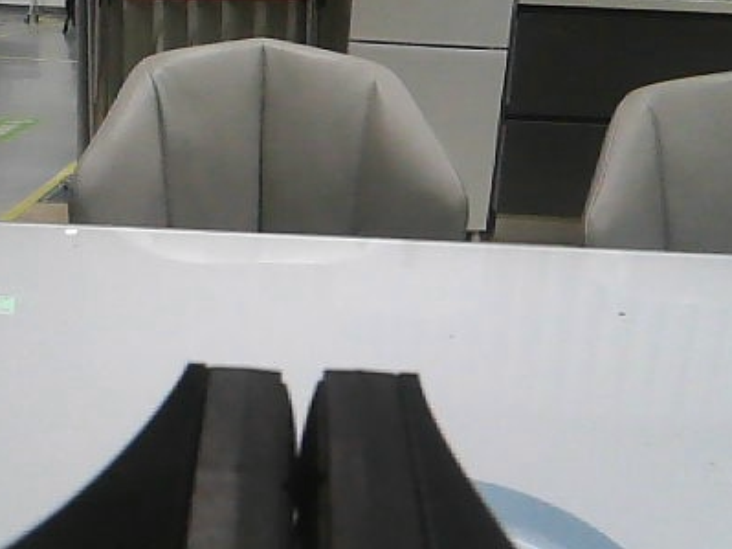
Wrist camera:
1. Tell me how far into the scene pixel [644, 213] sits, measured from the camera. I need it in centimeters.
108.1cm
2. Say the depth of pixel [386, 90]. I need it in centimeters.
118.4cm
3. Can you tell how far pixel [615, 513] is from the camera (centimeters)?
49.6cm
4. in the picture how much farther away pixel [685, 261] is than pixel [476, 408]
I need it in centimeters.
33.8cm
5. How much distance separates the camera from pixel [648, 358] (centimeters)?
69.0cm
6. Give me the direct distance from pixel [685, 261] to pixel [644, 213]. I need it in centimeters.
15.9cm
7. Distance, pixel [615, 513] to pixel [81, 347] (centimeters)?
37.2cm
